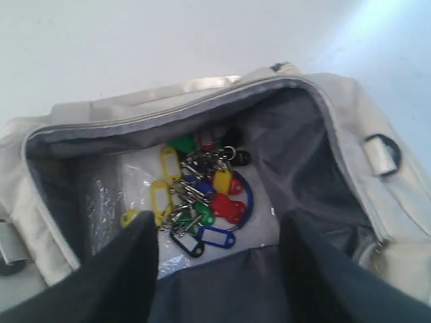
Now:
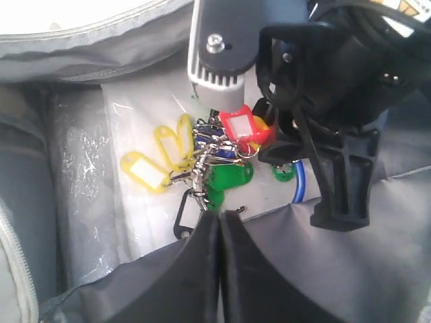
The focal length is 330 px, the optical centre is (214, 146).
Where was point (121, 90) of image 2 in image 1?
[133, 152]
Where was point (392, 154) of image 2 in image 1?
[321, 225]
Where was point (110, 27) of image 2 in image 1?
[138, 123]
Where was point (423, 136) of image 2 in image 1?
[341, 216]
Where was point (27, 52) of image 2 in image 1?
[78, 138]
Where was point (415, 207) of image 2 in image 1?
hidden
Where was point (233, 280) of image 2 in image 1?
on the gripper
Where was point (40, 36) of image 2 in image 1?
[88, 126]
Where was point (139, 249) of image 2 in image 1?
hidden
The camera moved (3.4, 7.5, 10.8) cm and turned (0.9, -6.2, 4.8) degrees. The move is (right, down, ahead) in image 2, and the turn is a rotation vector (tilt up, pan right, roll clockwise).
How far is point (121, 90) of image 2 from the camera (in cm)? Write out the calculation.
Same point in image 1: (133, 152)
Lens distortion: small
With the camera's turn undone = (133, 152) rotated by (-0.9, 6.2, -4.8) degrees = (171, 162)
Shift in y = 162 - 90 = 72 px
Pixels from centre = 162 - 146 = 16 px
Depth = (focal length * move down - pixels from centre * move ahead) / shift = (330 * 7.5 - 16 * 10.8) / 72 = (2475 - 172.8) / 72 = 2302.2 / 72 = 32.0 cm
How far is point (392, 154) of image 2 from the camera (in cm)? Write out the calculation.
Same point in image 1: (321, 225)
Lens distortion: small
With the camera's turn undone = (321, 225) rotated by (-0.9, 6.2, -4.8) degrees = (369, 223)
Shift in y = 223 - 154 = 69 px
Pixels from centre = 223 - 146 = 77 px
Depth = (focal length * move down - pixels from centre * move ahead) / shift = (330 * 7.5 - 77 * 10.8) / 69 = (2475 - 831.6) / 69 = 1643.4 / 69 = 23.8 cm
